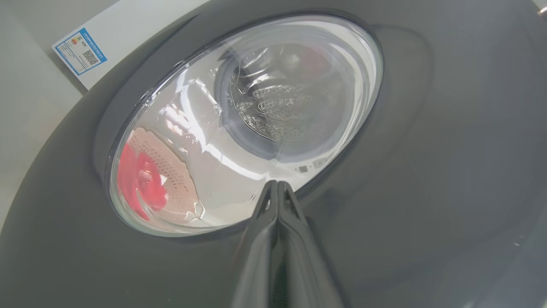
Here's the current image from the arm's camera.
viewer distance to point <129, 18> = 31.8 centimeters.
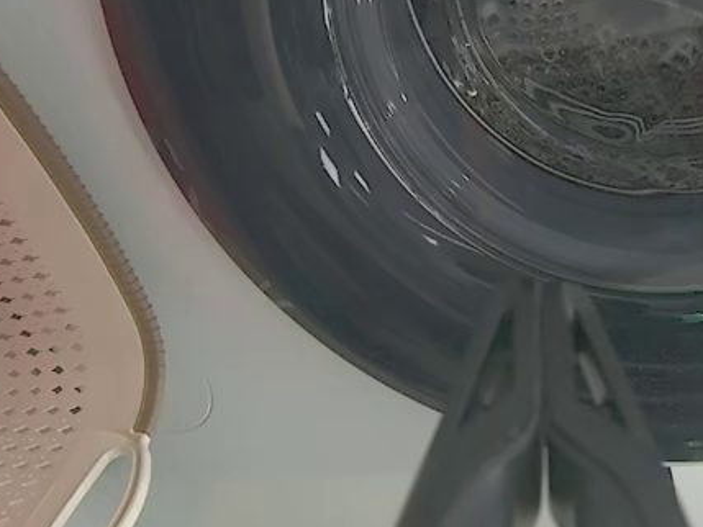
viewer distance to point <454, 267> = 41.2 centimeters.
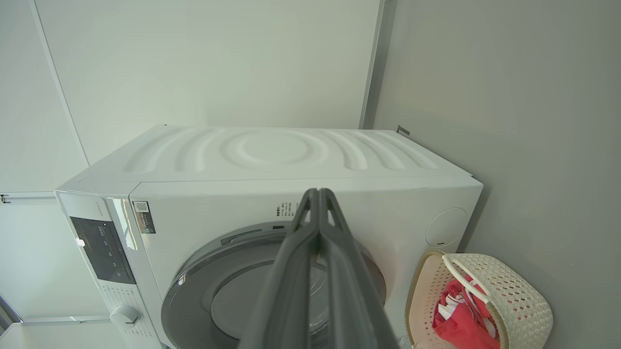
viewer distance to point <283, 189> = 40.0 centimeters.
